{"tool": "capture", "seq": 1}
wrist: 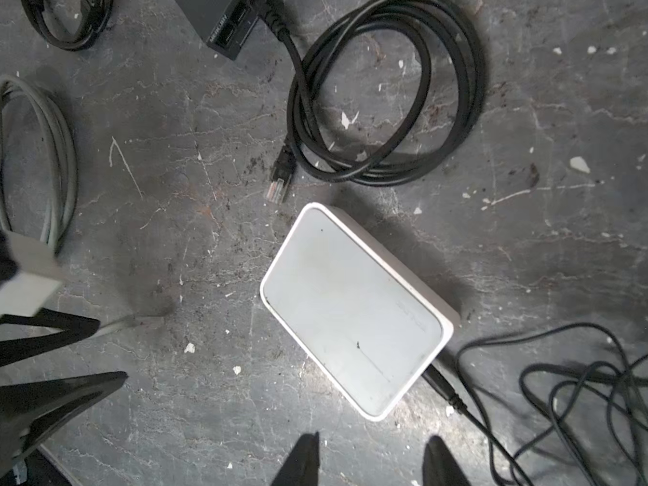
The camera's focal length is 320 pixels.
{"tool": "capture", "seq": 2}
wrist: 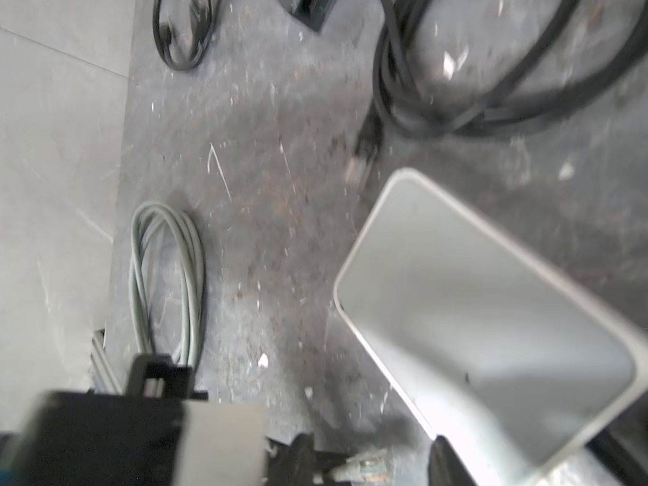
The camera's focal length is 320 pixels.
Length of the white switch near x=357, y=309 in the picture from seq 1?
0.103 meters
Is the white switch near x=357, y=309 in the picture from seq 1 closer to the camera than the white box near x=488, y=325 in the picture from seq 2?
no
